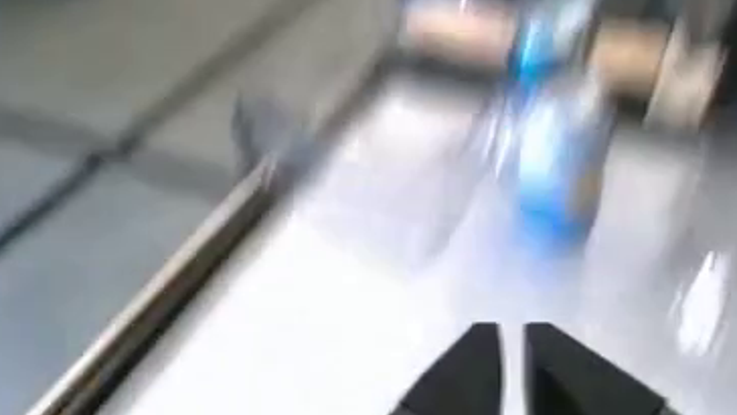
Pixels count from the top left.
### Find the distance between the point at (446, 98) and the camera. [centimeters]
~69.0 centimeters

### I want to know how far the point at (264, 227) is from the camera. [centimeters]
~57.6 centimeters

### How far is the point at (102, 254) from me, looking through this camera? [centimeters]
~196.2 centimeters

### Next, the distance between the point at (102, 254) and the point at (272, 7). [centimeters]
~153.1 centimeters

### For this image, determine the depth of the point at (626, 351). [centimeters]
~43.2 centimeters

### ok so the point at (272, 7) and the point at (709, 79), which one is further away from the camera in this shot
the point at (272, 7)

